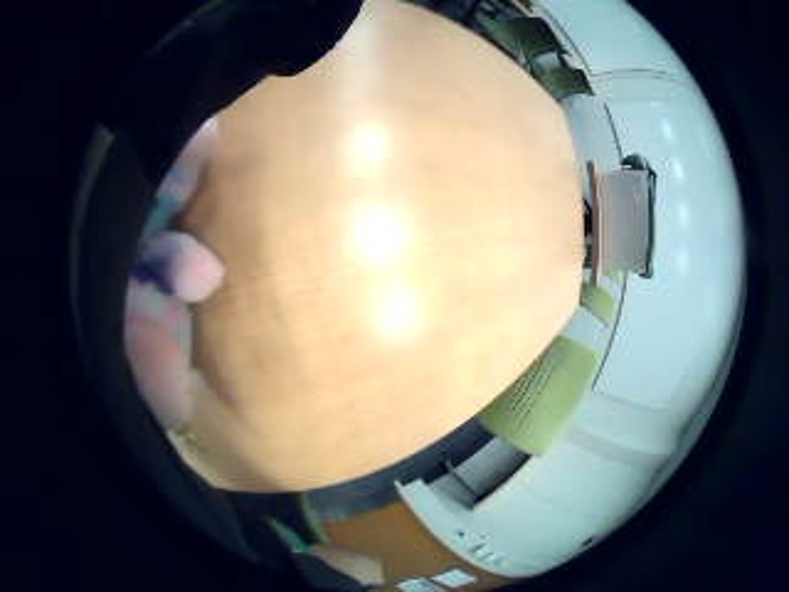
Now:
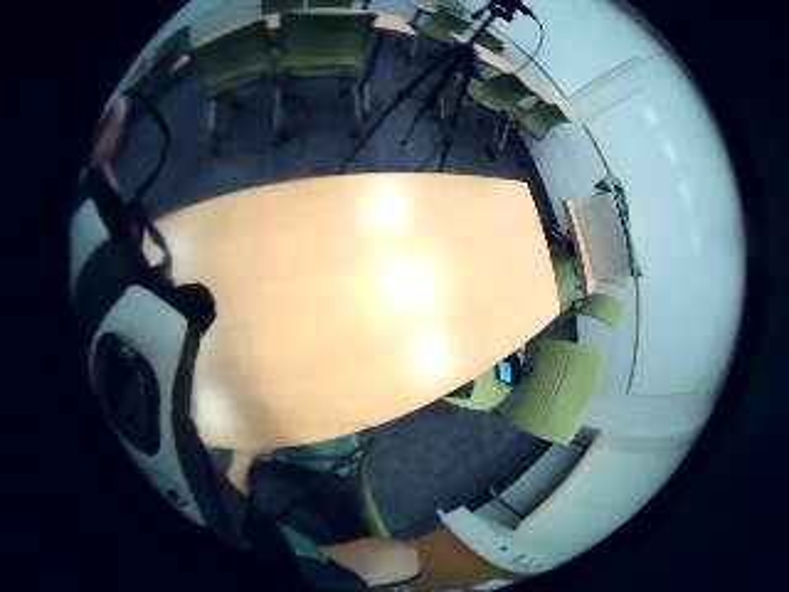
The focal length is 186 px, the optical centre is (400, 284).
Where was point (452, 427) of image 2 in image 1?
hidden
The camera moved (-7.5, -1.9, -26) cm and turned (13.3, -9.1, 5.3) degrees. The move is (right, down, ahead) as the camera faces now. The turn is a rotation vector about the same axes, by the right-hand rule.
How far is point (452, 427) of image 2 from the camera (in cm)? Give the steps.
In image 1: hidden, so can't triangulate
Depth: about 127.0 cm
